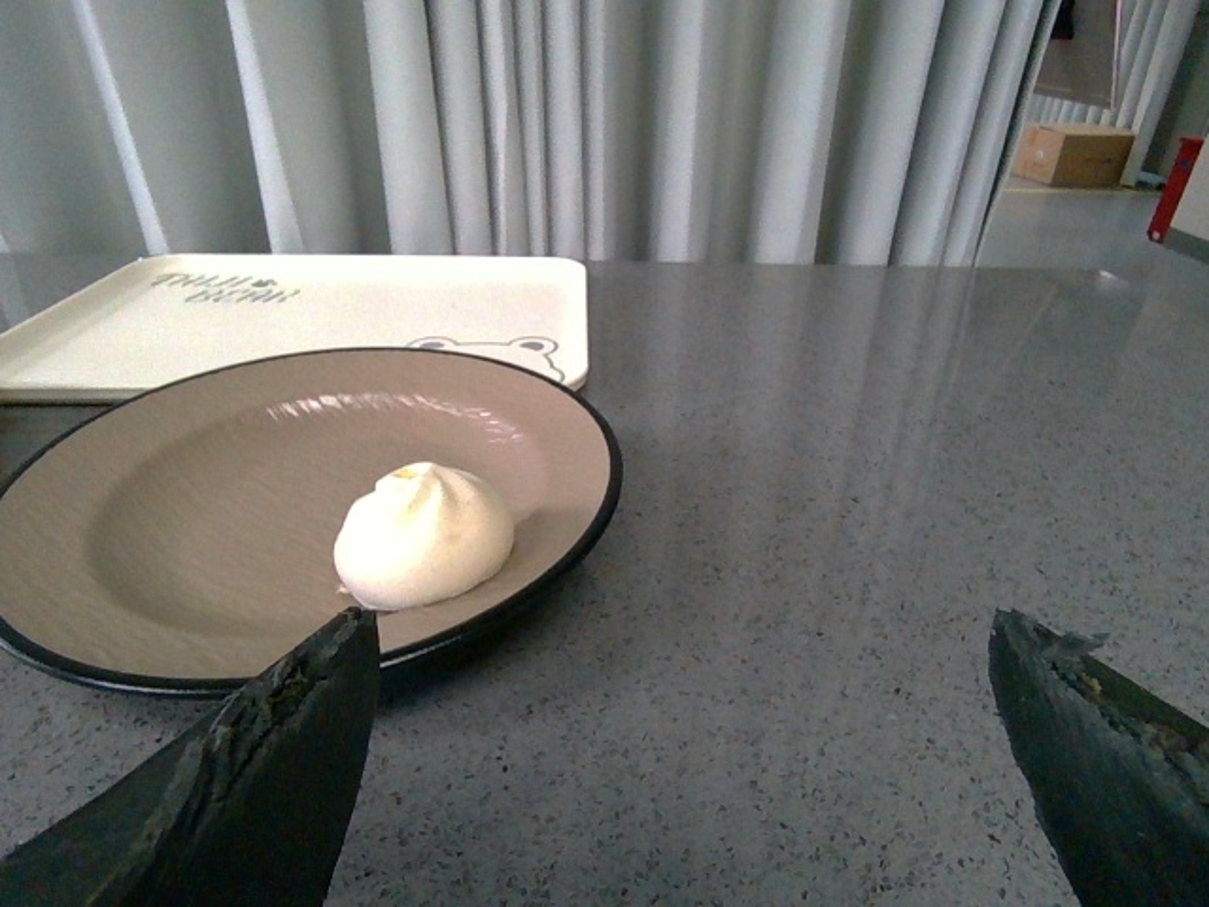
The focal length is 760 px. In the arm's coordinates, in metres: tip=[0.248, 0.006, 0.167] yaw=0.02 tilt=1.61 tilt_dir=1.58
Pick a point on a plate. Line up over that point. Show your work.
Plate: pixel (169, 547)
Spot straight below the gripper: below the image
Offset right in the image ≈ -0.174 m
Offset up in the image ≈ 0.158 m
Image right, in the arm's axes = (cos(yaw), sin(yaw)) = (cos(0.02), sin(0.02)) = (1.000, 0.020)
Image up, in the arm's axes = (-sin(yaw), cos(yaw)) = (-0.020, 1.000)
Move = offset right × image right + offset up × image up = -0.174 × (1.000, 0.020) + 0.158 × (-0.020, 1.000) = (-0.177, 0.155) m
New position = tip + move = (0.248, 0.006) + (-0.177, 0.155) = (0.071, 0.161) m
Length of the move = √((-0.177)² + 0.155²) = 0.235 m
Lined up before the move (within 0.02 m)? 0.235 ≥ 0.02, so no
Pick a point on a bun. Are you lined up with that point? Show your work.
Bun: pixel (427, 539)
Spot straight below the gripper: below the image
Offset right in the image ≈ -0.063 m
Offset up in the image ≈ 0.114 m
Image right, in the arm's axes = (cos(yaw), sin(yaw)) = (cos(0.02), sin(0.02)) = (1.000, 0.020)
Image up, in the arm's axes = (-sin(yaw), cos(yaw)) = (-0.020, 1.000)
Move = offset right × image right + offset up × image up = -0.063 × (1.000, 0.020) + 0.114 × (-0.020, 1.000) = (-0.065, 0.113) m
New position = tip + move = (0.248, 0.006) + (-0.065, 0.113) = (0.183, 0.119) m
Length of the move = √((-0.065)² + 0.113²) = 0.130 m
Lined up (within 0.02 m)? 0.130 ≥ 0.02, so no
